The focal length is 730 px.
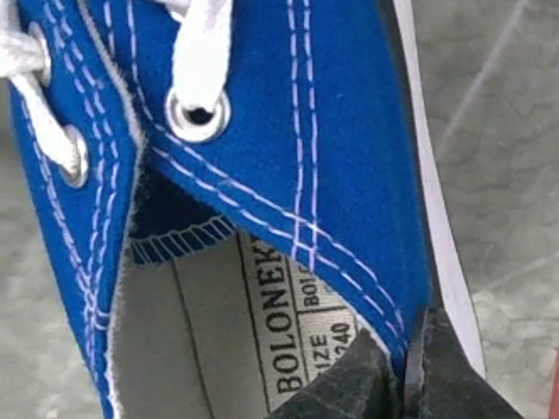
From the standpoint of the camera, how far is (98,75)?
126 millimetres

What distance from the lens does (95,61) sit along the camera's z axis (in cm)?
12.5

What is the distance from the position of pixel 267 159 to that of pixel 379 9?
3.2cm

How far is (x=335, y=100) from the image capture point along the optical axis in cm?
11.9

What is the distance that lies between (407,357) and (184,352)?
0.068 metres

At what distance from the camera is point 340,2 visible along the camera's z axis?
119 millimetres

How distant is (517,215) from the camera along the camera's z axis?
0.242 m

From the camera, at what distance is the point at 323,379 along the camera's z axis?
10.3cm

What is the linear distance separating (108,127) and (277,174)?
2.8 cm

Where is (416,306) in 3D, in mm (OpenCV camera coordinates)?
(23, 17, 124)

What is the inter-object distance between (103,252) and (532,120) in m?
0.158

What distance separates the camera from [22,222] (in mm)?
275

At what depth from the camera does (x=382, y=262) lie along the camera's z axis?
0.391 ft

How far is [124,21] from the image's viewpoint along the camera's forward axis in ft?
0.401

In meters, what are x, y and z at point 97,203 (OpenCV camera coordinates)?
(-0.029, -0.001, 0.130)

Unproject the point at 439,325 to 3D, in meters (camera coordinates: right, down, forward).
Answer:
(0.028, 0.020, 0.126)
